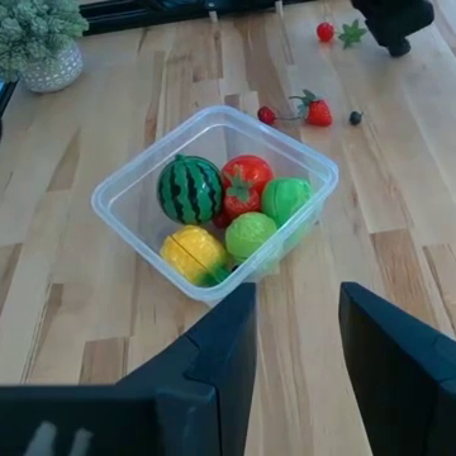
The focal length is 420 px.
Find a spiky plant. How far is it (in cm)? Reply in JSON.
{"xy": [17, 32], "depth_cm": 52.3}
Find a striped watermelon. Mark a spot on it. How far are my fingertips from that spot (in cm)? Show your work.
Where the fingertips would meet: at (307, 299), depth ≈ 10.9 cm
Striped watermelon: at (190, 185), depth ≈ 37.1 cm
Forward = object depth - fingertip depth = 37.1 - 10.9 = 26.2 cm
Right of the fingertips ≈ -7.8 cm
Down from the fingertips ≈ -5.6 cm
Distance = √(forward² + right² + down²) = √(26.2² + (-7.8)² + (-5.6)²) = 27.9 cm
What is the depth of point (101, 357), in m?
0.355
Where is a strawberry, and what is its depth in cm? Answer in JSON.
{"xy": [314, 112], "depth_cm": 50.0}
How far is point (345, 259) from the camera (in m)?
0.388
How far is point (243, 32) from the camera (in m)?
0.663
